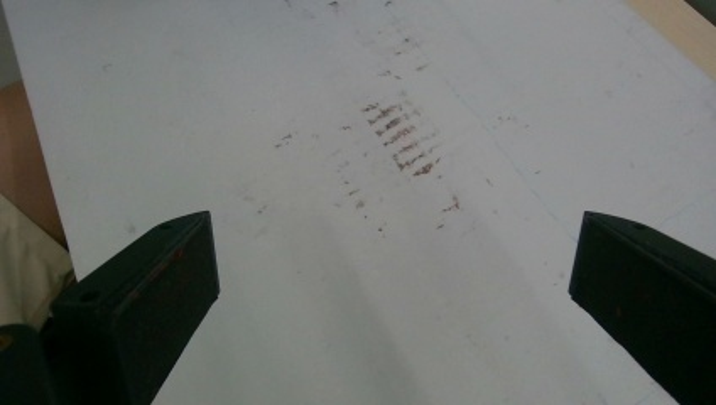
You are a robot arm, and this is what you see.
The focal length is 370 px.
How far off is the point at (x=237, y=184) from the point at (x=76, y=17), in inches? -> Approximately 8.8 inches
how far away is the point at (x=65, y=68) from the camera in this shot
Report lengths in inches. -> Approximately 11.6 inches
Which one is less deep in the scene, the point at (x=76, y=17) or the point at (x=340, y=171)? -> The point at (x=340, y=171)
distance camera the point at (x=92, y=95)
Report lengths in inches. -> Approximately 11.3 inches
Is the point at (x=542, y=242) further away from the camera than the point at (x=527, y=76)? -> No
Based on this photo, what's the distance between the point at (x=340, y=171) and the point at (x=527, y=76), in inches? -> Approximately 7.0 inches
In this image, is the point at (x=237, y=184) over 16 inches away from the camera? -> No
